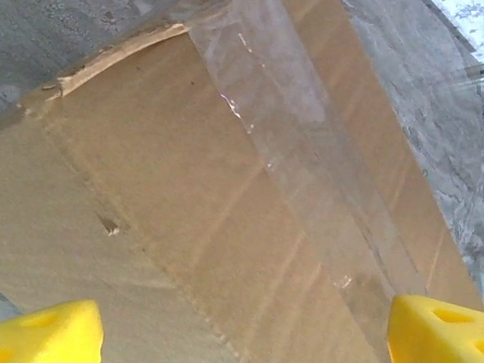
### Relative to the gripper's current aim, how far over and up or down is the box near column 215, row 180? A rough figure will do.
Left 1 centimetre, up 2 centimetres.

